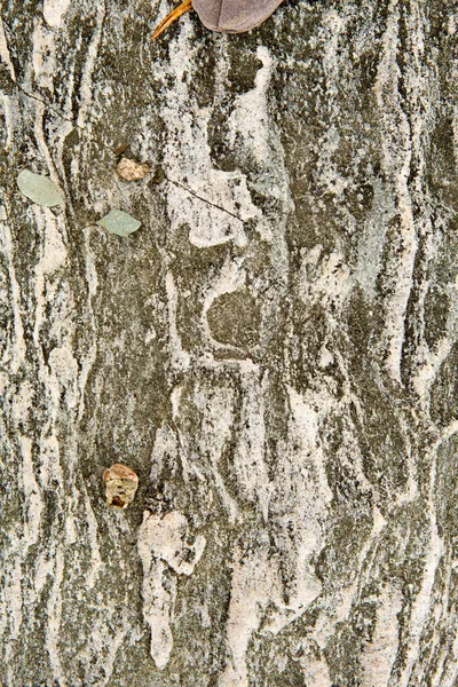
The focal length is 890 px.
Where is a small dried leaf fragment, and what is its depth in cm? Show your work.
Location: (39, 189)
Edge pixels: (17, 175), (61, 203)
Size in pixels = √((61 − 17)² + (203 − 175)²) = 52 px
True size ≈ 2.4 cm
Distance from the camera = focal length × true size ÷ size in pixels = 890 × 2.4 ÷ 52 = 41.1 cm
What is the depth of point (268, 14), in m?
0.400
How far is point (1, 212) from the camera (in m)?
0.421
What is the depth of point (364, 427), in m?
0.427
